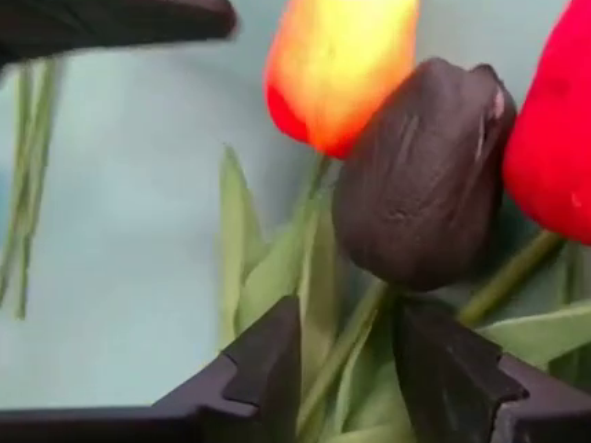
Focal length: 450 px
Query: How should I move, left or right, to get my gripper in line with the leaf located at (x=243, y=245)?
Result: left
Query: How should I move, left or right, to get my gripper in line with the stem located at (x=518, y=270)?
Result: right
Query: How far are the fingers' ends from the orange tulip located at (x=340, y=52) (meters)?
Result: 0.059 m
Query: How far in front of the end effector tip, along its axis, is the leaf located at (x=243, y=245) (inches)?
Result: 1.5 in
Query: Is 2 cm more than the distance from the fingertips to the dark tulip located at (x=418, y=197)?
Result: no
